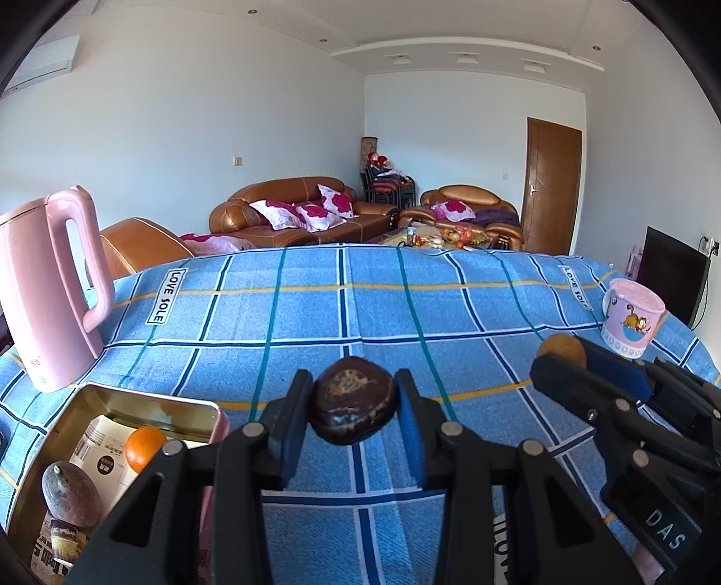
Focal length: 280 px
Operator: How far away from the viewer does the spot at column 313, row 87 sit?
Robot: Looks like 2679mm.
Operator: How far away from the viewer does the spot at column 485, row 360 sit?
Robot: Looks like 249mm.
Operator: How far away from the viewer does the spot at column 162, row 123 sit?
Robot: Looks like 1449mm.
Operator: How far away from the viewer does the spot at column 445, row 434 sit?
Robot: Looks like 75mm.
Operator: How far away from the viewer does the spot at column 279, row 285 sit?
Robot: Looks like 323mm.
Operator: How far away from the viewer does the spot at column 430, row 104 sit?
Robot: Looks like 3238mm.
